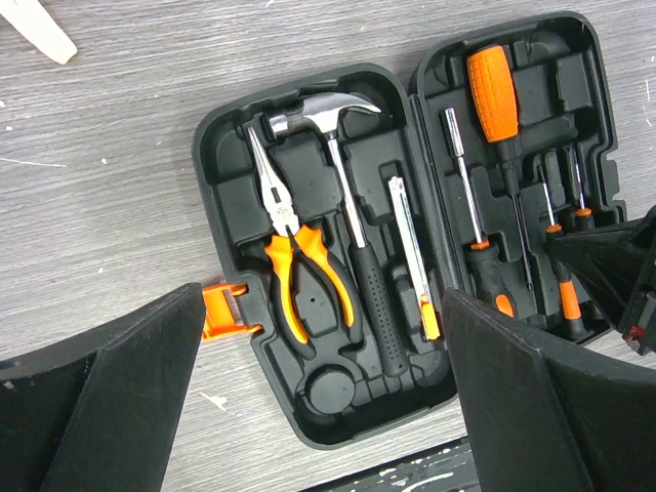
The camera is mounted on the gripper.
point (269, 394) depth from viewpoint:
31.1cm.
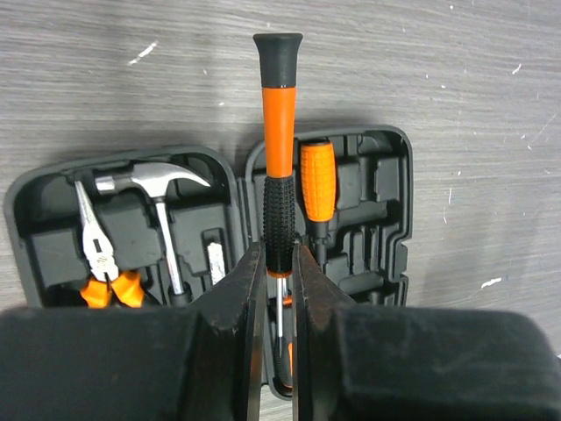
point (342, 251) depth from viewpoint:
31.2cm.
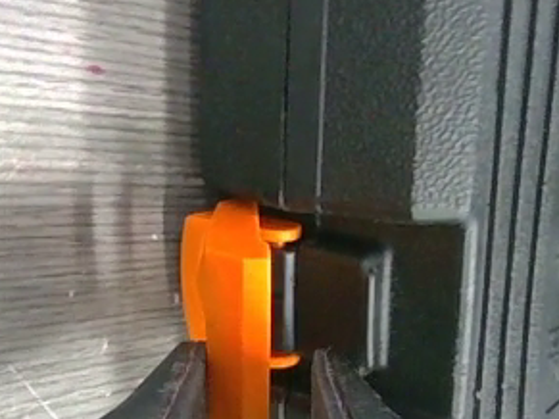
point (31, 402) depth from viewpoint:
15.0cm.
